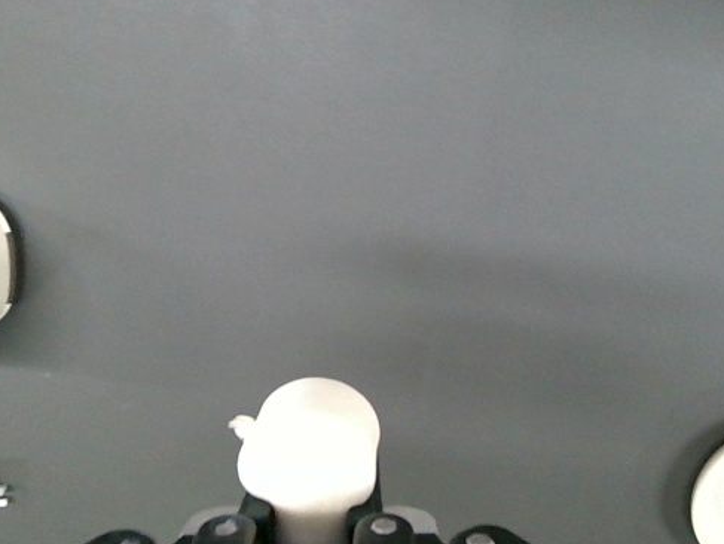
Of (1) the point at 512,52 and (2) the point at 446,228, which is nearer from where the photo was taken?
(1) the point at 512,52

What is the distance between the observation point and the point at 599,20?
1.561ft

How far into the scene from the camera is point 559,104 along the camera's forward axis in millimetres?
495

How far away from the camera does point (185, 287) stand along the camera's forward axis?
21.55 inches

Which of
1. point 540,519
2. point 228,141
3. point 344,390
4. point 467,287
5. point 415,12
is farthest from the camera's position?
point 540,519

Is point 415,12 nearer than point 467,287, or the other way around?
point 415,12

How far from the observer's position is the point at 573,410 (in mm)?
581

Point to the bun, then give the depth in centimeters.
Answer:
(309, 454), 12.9 centimeters

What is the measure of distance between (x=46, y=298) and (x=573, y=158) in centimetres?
50.8

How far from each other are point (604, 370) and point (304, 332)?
0.299 m

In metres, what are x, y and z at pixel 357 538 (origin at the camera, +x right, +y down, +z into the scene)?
(-0.001, 0.054, 0.115)

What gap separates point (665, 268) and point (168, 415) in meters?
0.508

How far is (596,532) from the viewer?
2.052ft

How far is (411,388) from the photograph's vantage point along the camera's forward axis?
1.886ft

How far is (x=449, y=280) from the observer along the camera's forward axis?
0.542 m

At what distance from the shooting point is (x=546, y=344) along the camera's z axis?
56.0 centimetres

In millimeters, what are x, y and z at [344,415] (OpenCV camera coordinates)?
(-4, 35, 140)

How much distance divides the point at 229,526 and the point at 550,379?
0.505 metres
